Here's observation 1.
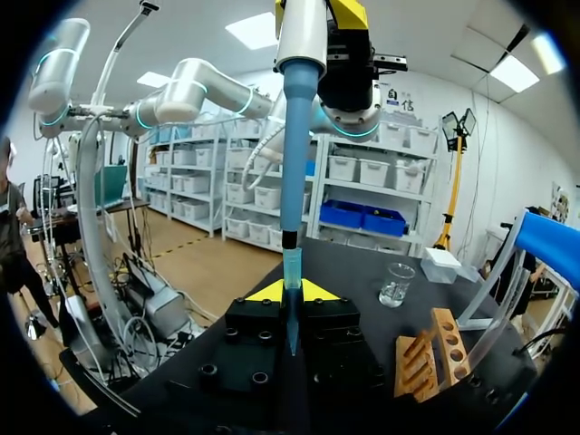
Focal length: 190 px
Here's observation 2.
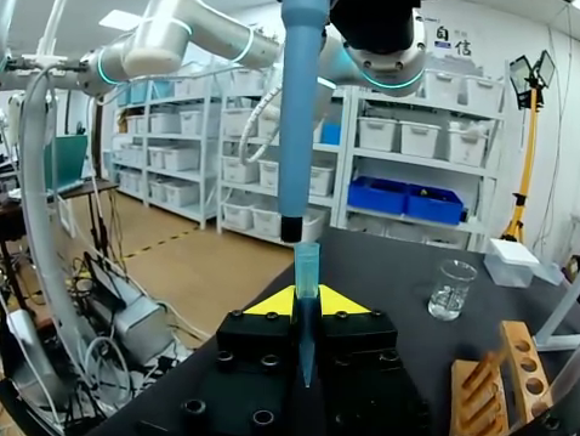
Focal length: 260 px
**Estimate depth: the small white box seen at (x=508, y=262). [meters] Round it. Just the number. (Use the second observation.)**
0.4

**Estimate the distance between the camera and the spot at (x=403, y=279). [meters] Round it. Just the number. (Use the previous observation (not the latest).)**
0.3

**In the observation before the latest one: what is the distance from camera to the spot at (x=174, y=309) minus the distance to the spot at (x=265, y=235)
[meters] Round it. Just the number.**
-1.4

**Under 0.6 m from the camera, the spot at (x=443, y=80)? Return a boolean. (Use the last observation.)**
False

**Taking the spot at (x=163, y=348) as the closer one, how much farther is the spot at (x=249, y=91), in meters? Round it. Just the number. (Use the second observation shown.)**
1.1

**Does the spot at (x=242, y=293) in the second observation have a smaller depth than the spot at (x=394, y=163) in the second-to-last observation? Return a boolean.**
True

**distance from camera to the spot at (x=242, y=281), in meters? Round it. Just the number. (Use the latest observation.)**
1.8

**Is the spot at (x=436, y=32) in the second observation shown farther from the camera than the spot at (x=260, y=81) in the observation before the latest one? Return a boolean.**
False

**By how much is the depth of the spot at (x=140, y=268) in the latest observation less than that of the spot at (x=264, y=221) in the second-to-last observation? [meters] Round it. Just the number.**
0.6

